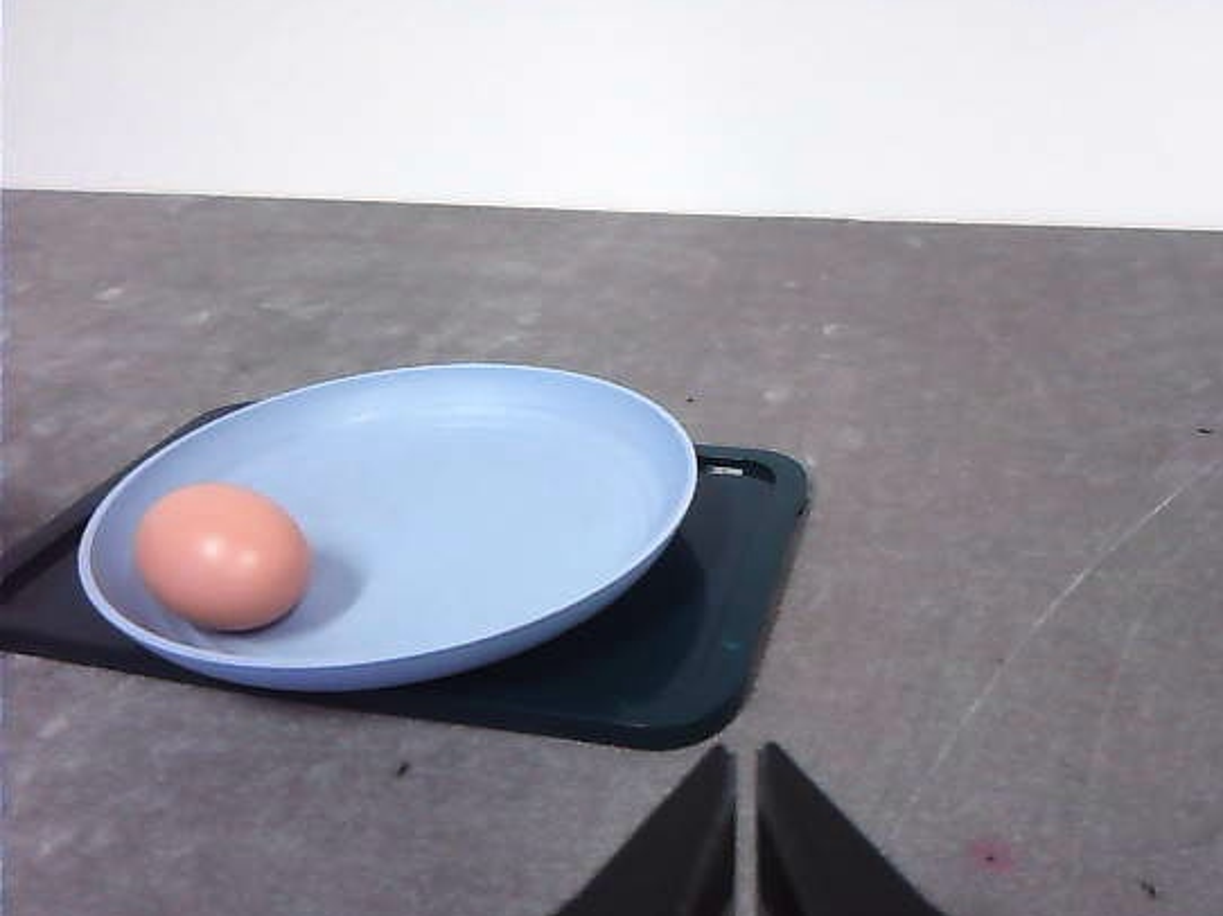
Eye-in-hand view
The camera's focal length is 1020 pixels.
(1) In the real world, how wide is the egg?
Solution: 2.0 in
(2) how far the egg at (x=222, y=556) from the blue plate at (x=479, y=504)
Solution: 3.9 in
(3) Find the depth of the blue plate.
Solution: 15.0 in
